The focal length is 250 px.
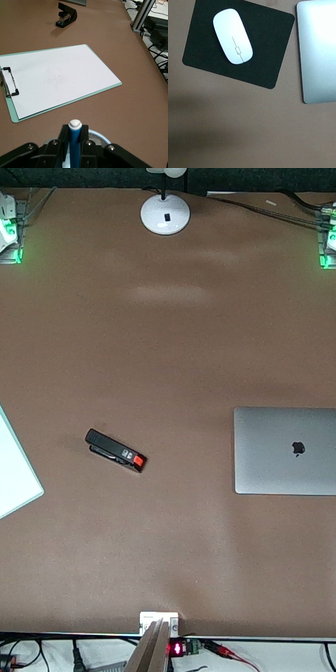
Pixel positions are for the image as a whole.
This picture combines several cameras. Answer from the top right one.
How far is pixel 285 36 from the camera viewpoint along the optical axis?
20.08 inches

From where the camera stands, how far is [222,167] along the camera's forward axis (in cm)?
56.6

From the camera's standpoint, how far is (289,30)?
507mm

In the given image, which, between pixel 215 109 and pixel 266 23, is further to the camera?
pixel 215 109

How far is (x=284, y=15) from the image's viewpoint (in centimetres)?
50.3

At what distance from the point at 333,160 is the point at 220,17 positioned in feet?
1.30

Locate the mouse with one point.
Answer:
(232, 44)

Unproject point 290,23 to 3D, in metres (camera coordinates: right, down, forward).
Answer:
(0.078, -0.125, 0.505)

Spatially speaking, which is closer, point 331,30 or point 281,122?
point 331,30

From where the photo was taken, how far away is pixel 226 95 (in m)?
0.54

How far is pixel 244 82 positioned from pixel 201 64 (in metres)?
0.10

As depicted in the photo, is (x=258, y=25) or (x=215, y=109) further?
(x=215, y=109)

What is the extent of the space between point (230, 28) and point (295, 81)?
0.17 metres

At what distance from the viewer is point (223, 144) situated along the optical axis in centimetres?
55.7

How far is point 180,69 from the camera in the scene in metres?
0.54

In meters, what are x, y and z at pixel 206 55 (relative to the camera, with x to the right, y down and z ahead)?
(-0.096, -0.060, 0.529)

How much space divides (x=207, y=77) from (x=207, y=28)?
0.341 ft

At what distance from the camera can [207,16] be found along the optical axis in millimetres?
517
